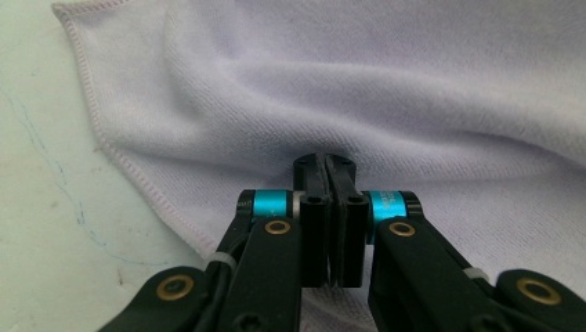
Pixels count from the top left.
What's the distance to pixel (458, 228) from the camera position (meters)?
The camera is 0.093 meters from pixel (458, 228).

Say the depth of pixel (264, 183). Give it in meters.
Close to 0.103 meters.

how far apart pixel (21, 273) and pixel (295, 148)
Give it in meters.
Somewhere around 0.106 meters.

Tell me the distance from the viewpoint to pixel (295, 148). Give it in meters.
Depth: 0.100 meters.

Estimate how far pixel (282, 40) lies from pixel (496, 157) in the physical scene. Give it in meters.
I'd say 0.094 meters.

Based on this photo, what's the distance between pixel (471, 140) and pixel (264, 183) (meters)?
Straight line: 0.072 meters.

What distance is pixel (282, 40) from the camera at (meters)?
It's 0.129 meters away.

Is pixel (21, 273) less than 0.044 meters out from the lens? Write 1 for yes and 0 for no.
0

